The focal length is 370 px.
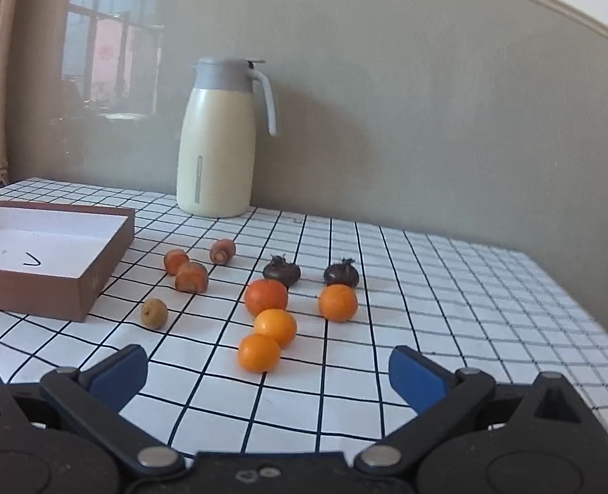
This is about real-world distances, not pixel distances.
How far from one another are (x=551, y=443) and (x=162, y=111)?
0.791 metres

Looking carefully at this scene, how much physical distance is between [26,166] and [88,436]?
3.216 feet

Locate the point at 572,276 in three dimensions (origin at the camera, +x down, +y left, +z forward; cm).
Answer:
(6.4, -64.4, 73.9)

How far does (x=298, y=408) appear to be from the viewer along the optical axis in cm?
26.1

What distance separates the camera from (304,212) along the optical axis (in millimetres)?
746

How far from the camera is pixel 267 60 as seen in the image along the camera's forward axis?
0.656 meters

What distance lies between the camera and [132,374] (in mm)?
107

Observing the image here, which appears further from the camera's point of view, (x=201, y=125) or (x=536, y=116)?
(x=536, y=116)

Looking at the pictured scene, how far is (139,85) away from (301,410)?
70.8cm

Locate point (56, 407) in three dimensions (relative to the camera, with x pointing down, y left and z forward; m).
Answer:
(0.035, 0.054, 0.065)

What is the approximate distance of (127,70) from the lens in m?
0.673

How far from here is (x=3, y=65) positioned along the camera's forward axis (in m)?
0.607

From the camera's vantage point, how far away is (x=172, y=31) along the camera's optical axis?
0.644 meters

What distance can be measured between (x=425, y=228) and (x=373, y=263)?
0.247m

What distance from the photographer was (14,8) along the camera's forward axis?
1.865ft

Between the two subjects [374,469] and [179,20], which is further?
[179,20]

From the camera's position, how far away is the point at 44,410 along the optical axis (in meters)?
0.068

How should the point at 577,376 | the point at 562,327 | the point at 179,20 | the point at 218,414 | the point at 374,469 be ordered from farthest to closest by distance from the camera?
the point at 179,20, the point at 562,327, the point at 577,376, the point at 218,414, the point at 374,469

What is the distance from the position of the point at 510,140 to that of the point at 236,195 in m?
0.550

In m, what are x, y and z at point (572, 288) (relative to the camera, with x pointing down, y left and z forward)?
(0.092, -0.656, 0.748)

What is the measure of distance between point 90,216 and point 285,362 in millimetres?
351

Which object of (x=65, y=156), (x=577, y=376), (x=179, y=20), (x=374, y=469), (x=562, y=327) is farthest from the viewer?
(x=65, y=156)

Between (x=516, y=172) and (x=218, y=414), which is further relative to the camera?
(x=516, y=172)
